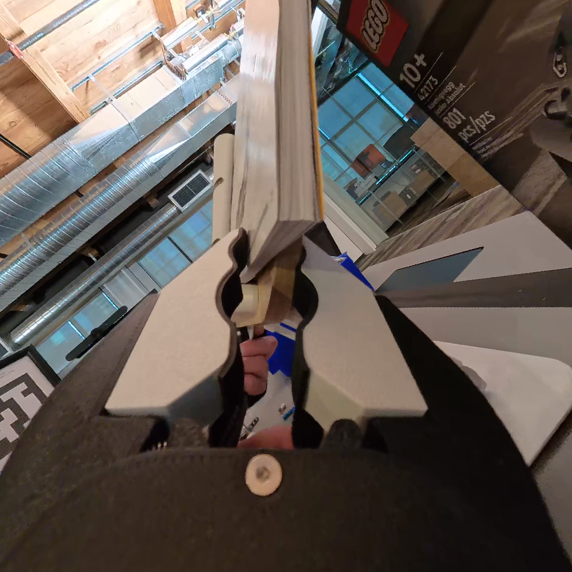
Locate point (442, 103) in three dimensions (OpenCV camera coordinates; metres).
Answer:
(0.096, -0.115, 0.189)

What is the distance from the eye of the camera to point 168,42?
98.40 inches

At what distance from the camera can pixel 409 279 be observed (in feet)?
1.86

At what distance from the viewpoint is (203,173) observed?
4.67m

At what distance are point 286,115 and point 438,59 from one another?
0.15m

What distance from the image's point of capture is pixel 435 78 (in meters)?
0.18

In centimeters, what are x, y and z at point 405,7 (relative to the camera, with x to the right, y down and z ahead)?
(6.2, -14.7, 15.4)

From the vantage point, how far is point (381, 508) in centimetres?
5.0

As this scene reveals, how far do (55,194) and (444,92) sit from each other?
11.226 feet

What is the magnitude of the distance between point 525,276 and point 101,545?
372 millimetres

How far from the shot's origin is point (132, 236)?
459.6 cm

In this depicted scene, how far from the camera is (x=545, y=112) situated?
0.15m

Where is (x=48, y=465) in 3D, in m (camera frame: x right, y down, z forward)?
(-0.042, 0.031, 0.054)

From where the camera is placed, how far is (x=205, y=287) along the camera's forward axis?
94 millimetres

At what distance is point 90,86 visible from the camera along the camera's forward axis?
2.75 metres

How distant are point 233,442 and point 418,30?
0.33 meters

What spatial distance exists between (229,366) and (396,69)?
21.8 centimetres
